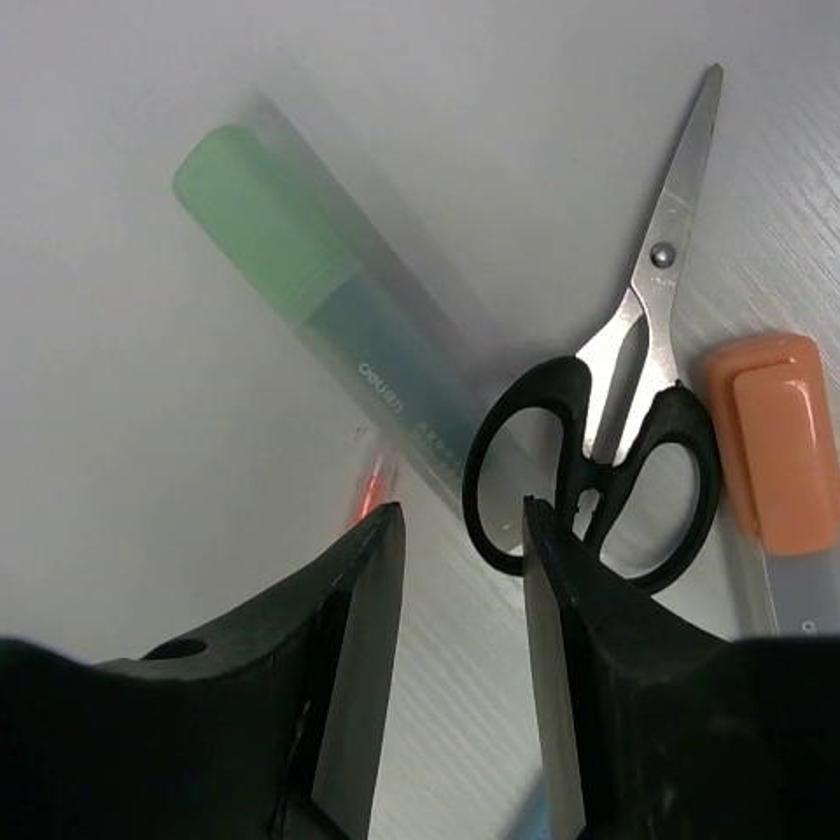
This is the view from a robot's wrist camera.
Horizontally, the black-handled scissors @ (571, 385) is offset from the gripper to the right.
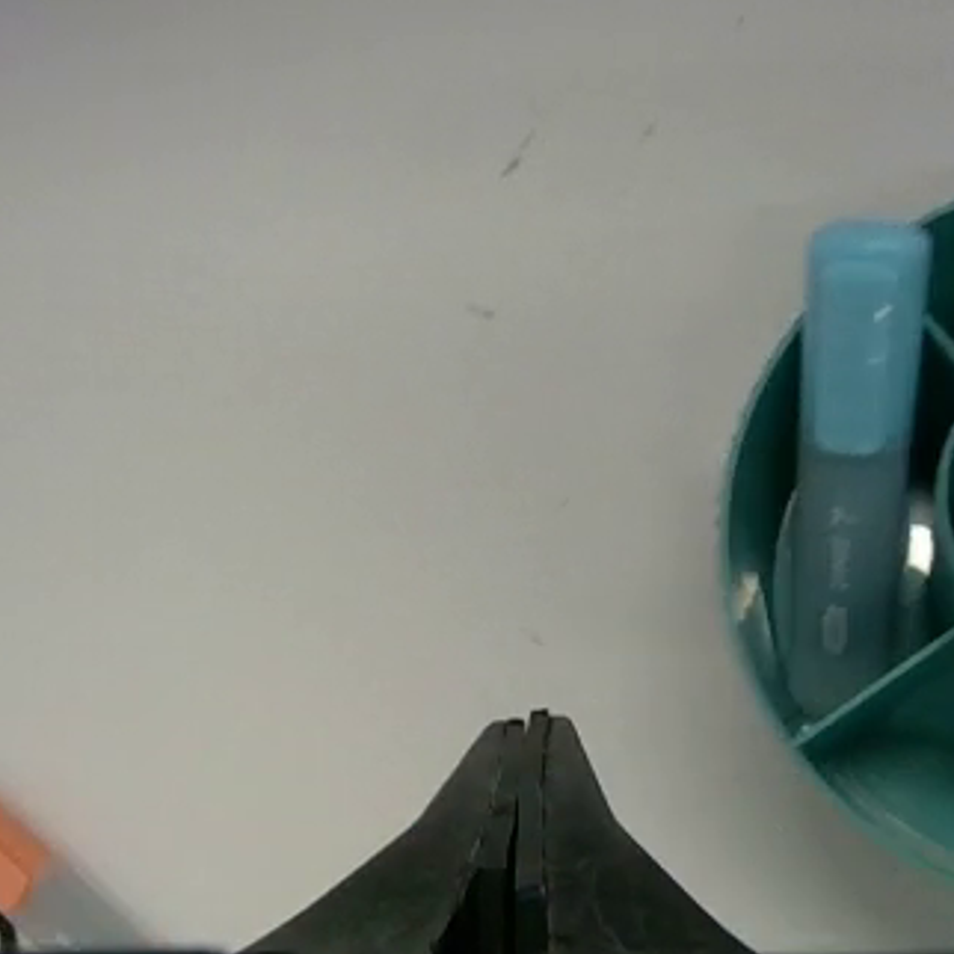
Horizontally, the light-blue marker @ (866, 303) is offset from the gripper to the right.
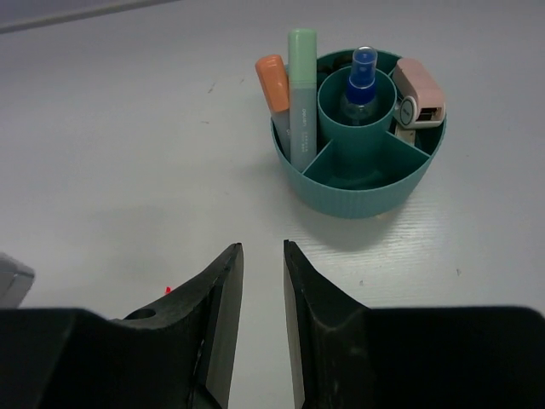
Horizontally, the teal organiser cup @ (364, 170) is offset from the gripper to the right.
